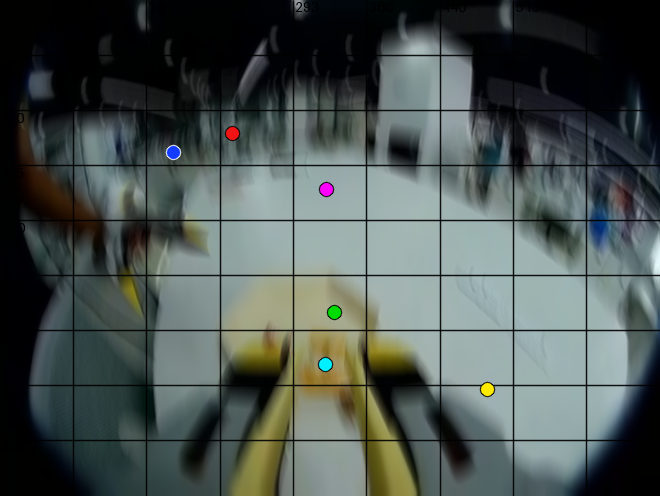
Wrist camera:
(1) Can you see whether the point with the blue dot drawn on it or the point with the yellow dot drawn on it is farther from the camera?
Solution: The point with the blue dot drawn on it
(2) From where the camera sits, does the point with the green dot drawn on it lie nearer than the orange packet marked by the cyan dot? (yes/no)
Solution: No
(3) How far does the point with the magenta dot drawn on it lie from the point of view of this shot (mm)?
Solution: Approx. 827 millimetres
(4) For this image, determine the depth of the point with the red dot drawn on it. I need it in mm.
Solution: Approx. 4684 millimetres
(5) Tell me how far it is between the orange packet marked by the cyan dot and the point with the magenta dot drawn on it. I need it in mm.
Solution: Approx. 702 millimetres
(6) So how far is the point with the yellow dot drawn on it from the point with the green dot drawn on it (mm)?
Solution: Approx. 271 millimetres
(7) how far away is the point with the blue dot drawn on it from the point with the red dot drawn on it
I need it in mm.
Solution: Approx. 2089 millimetres
